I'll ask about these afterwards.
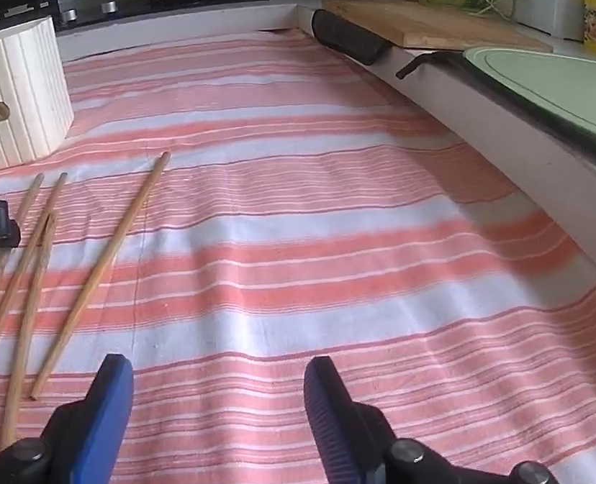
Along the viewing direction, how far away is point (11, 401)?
About 15.8 centimeters.
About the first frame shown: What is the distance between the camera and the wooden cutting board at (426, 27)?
About 44.5 centimeters.
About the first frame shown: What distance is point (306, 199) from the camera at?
About 29.5 centimeters.
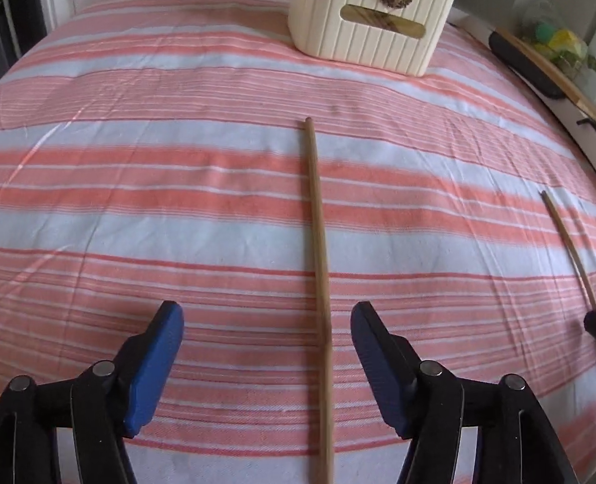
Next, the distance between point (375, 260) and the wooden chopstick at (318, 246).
About 3.1 centimeters.
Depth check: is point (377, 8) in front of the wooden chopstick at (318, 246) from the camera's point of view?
No.
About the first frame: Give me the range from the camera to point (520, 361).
About 18.5 centimeters.
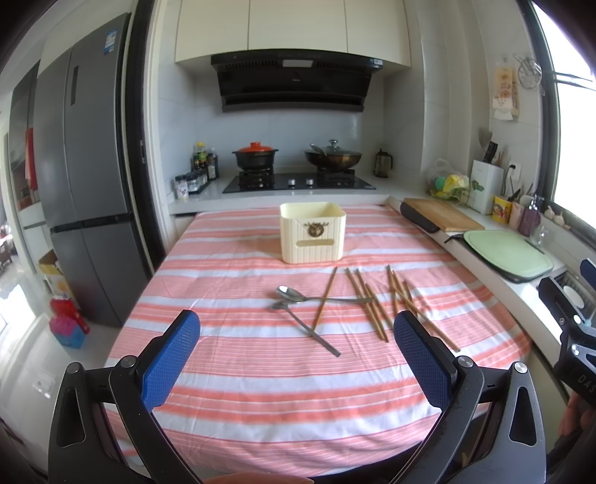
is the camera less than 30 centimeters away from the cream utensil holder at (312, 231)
No.
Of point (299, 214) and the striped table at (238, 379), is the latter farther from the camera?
No.
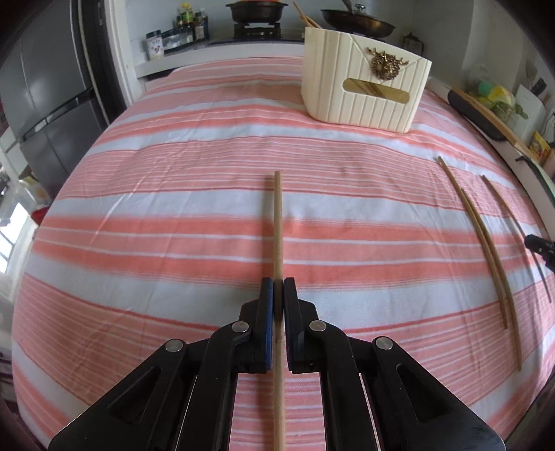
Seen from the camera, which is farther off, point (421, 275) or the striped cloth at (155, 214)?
The striped cloth at (155, 214).
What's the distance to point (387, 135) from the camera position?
About 24.0 centimeters.
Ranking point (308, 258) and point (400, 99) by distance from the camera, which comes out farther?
Point (400, 99).
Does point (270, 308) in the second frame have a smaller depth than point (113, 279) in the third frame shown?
Yes.
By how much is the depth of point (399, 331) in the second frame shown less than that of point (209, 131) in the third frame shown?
114.6 centimeters.
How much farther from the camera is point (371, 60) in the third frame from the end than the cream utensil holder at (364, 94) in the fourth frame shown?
7.6 centimeters.
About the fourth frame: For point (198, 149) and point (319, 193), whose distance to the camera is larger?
Point (198, 149).
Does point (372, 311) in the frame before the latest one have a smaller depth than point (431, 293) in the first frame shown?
No.
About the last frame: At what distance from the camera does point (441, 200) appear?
About 17.7 centimeters.
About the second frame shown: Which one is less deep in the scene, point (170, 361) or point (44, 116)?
Point (170, 361).
